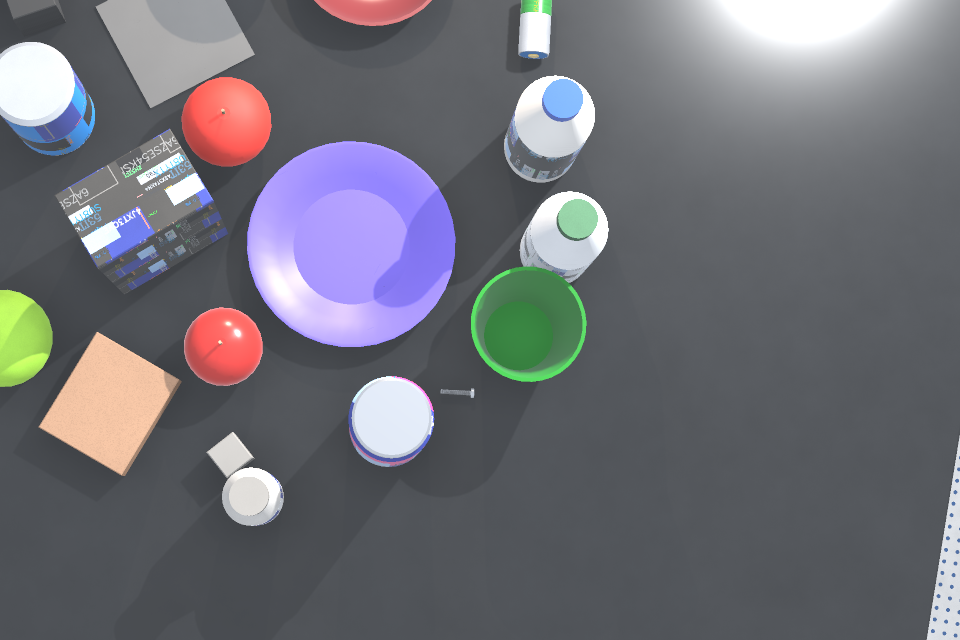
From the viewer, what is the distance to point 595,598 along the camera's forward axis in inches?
60.34

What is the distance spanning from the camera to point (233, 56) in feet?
5.117

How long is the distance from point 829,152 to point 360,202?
400mm

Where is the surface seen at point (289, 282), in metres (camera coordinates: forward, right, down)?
(1.535, -0.156, -0.031)

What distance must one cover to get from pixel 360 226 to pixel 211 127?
150mm

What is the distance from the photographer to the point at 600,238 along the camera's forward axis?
1.435 metres

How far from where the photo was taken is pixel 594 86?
1.579 metres

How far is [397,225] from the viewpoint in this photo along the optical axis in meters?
1.551

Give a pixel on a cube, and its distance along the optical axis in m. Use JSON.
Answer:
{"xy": [230, 455], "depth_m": 1.500}

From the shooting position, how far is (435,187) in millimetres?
1539

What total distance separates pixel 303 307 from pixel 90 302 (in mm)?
175

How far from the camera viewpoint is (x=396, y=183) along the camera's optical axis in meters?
1.548

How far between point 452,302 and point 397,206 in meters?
0.092

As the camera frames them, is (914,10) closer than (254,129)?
No

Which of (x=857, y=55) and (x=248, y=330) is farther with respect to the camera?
(x=857, y=55)

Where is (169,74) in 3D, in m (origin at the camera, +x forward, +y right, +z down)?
(1.555, -0.258, -0.204)

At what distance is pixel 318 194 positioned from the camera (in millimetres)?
1548

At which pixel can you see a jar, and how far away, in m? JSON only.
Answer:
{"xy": [390, 421], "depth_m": 1.391}
